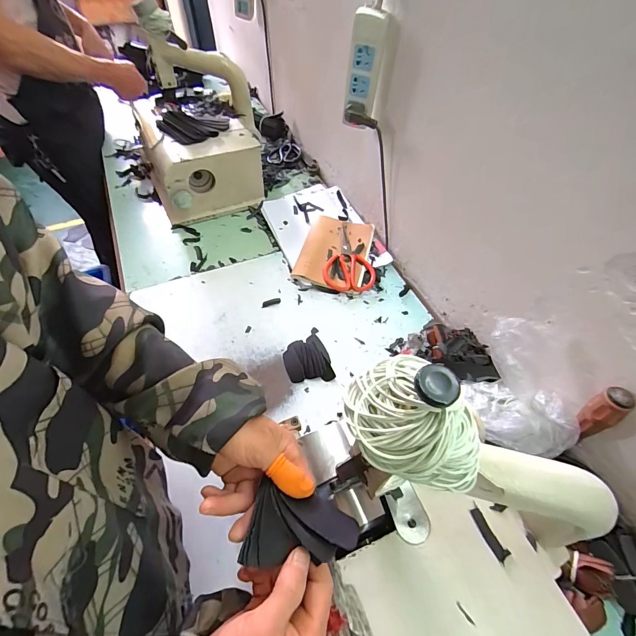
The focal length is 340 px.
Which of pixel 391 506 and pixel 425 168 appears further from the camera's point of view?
pixel 425 168

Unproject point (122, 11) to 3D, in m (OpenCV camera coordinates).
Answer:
(-1.122, -1.756, 1.967)

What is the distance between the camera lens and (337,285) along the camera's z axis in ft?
2.285

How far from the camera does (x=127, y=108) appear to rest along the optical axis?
1102 mm

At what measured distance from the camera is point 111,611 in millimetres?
247

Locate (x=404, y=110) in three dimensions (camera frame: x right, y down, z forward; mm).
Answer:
(144, -345, 570)

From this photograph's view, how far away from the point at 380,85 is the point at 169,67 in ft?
1.659

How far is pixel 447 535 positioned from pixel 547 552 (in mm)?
94

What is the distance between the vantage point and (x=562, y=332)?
1.454 ft

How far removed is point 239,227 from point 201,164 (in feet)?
0.500

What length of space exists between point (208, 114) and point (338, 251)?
464 mm

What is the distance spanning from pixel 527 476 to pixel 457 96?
1.611 ft

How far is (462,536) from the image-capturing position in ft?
1.090

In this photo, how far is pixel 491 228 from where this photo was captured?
53.8 centimetres

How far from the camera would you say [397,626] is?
0.951 ft

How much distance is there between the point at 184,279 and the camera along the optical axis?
69.5cm

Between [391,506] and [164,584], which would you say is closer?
[164,584]

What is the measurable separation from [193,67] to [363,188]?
46.5 cm

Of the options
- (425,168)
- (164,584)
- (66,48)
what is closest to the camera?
(164,584)

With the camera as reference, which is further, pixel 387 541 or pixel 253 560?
pixel 387 541

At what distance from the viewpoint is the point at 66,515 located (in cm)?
22.6

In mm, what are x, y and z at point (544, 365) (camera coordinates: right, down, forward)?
(318, 67, 483)

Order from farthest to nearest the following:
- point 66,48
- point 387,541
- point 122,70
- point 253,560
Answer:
1. point 122,70
2. point 66,48
3. point 387,541
4. point 253,560
